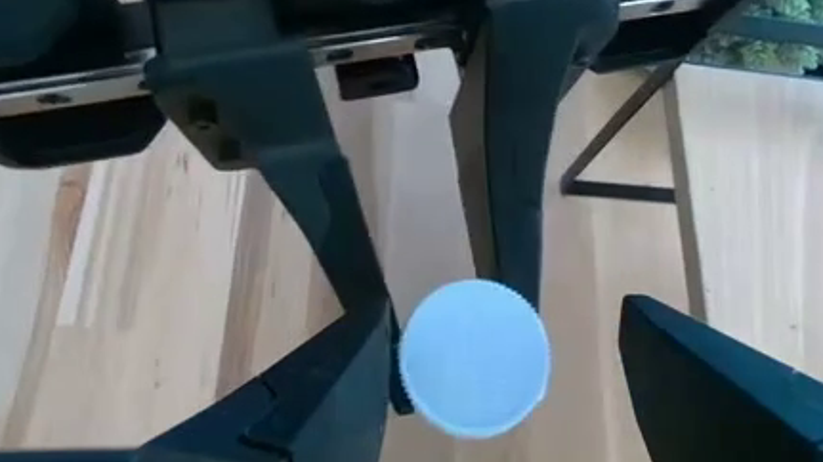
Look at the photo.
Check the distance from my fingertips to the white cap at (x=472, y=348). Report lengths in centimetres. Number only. 1.1
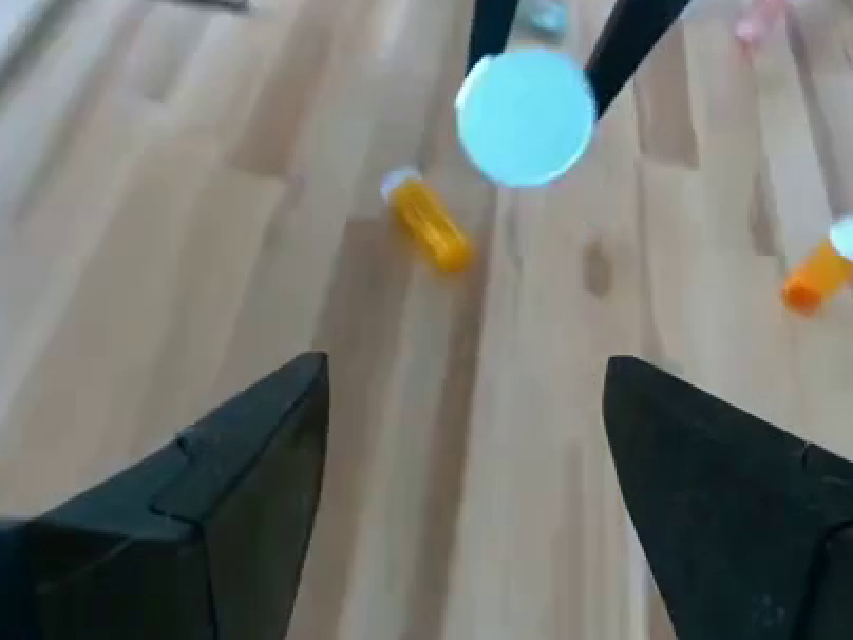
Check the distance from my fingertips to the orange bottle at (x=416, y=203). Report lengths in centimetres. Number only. 29.7
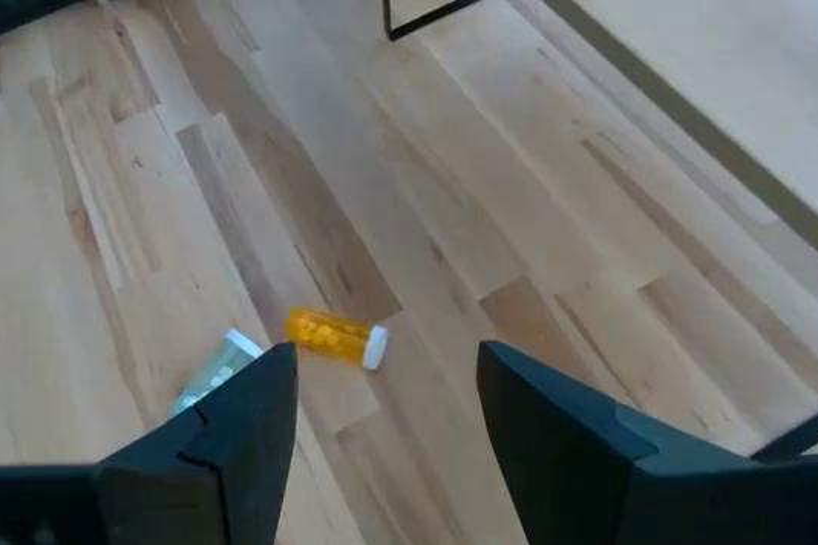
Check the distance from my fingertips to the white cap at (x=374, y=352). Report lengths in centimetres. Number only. 20.2
